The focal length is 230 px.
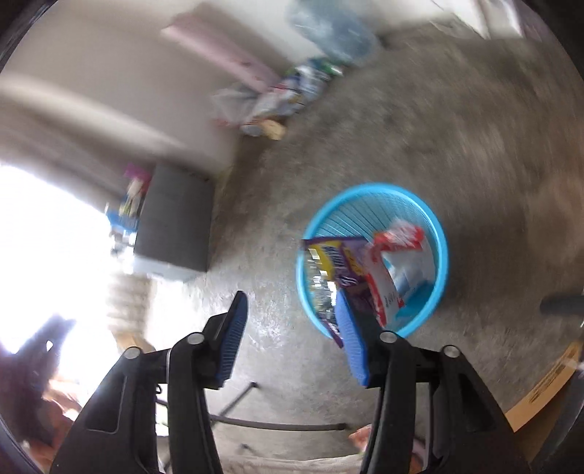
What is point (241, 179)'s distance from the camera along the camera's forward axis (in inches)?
43.12

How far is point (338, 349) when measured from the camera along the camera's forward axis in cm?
51.0

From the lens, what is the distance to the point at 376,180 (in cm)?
56.6

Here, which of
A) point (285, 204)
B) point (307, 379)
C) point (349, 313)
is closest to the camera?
point (349, 313)

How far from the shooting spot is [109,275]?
176.1 centimetres

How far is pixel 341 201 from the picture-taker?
37.0cm

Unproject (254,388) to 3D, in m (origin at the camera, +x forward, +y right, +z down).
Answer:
(0.654, -0.121, 0.516)

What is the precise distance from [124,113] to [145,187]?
1.448 feet

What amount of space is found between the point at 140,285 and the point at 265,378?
2.067 metres

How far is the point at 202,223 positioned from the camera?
45.75 inches

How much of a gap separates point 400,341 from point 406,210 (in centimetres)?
30.2

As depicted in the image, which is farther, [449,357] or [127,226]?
[127,226]

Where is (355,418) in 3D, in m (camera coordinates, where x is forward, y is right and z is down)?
(0.411, 0.163, 0.441)

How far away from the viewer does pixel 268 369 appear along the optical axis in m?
0.642

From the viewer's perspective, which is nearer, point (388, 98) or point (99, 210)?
point (388, 98)

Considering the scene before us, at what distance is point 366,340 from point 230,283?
891mm

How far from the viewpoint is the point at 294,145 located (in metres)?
0.869

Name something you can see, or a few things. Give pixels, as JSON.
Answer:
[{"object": "purple snack wrapper", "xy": [343, 270]}, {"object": "red-and-white packet", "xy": [392, 255]}]
